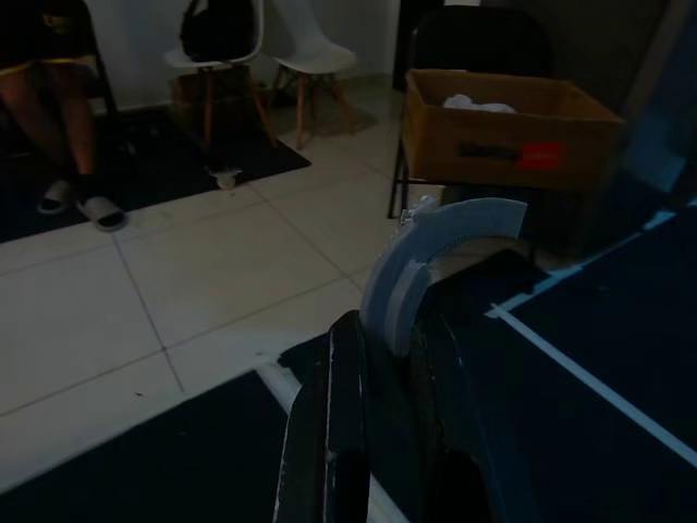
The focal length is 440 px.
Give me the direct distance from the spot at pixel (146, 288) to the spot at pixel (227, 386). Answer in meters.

0.465m.

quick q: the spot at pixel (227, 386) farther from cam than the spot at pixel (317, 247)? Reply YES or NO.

NO.

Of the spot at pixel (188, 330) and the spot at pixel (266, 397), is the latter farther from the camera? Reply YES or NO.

NO.

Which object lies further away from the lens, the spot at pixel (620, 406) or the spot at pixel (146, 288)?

The spot at pixel (146, 288).

